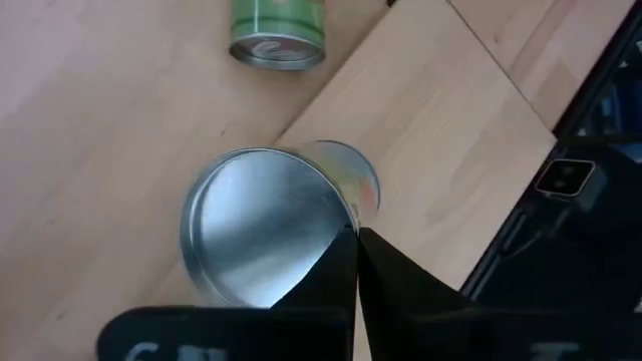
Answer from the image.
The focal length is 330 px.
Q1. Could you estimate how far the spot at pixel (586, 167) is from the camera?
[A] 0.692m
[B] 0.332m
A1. B

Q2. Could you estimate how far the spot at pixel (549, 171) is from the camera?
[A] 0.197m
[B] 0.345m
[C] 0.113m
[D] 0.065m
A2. B

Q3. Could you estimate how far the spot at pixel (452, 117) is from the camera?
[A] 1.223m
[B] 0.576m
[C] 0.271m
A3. C

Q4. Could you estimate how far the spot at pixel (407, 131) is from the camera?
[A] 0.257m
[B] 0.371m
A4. A

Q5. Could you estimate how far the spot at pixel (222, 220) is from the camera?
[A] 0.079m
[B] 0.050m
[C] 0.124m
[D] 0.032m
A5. C

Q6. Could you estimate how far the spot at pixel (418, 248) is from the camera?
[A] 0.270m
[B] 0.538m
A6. A

